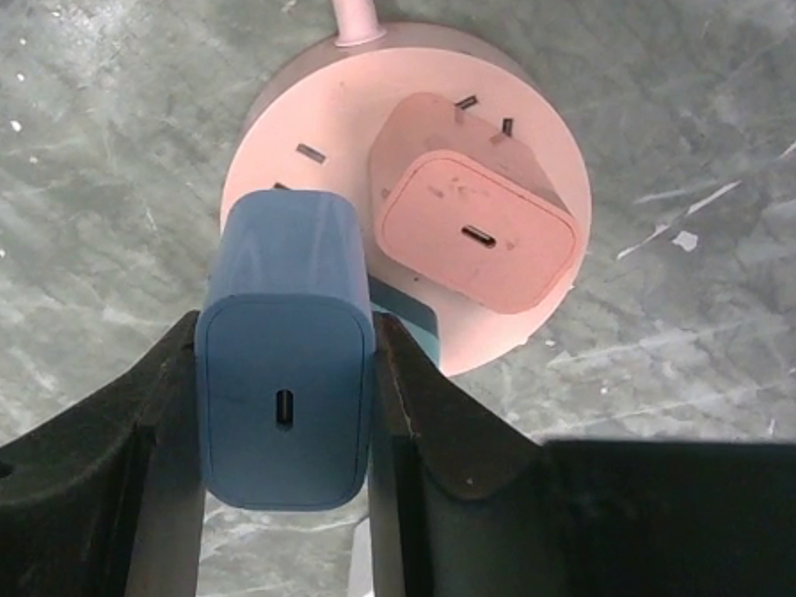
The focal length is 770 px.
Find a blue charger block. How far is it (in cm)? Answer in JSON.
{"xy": [283, 324], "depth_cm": 11.7}
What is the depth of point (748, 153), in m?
0.229
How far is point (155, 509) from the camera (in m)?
0.094
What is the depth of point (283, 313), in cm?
11.6
